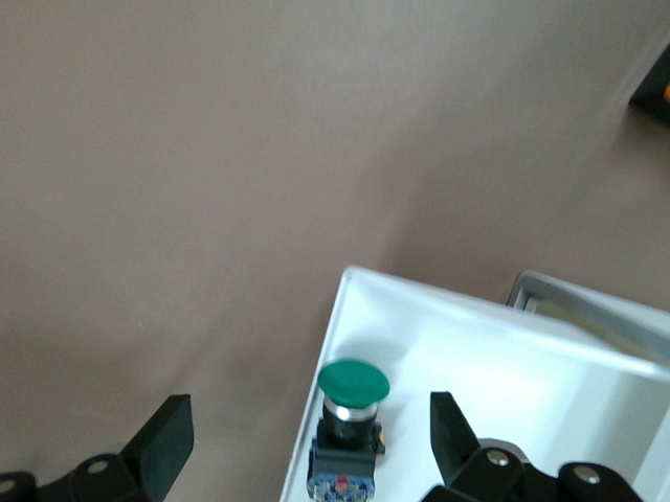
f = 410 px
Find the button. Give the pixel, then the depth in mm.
(352, 383), 212 millimeters
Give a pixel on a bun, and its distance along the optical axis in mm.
No bun in view, so I can't say.
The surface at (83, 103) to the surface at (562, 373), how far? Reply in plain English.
Straight-line distance, the surface at (83, 103) to the surface at (562, 373): 364 millimeters.
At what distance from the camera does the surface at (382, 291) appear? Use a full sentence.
Measured from the camera, the surface at (382, 291) is 223 millimeters away.
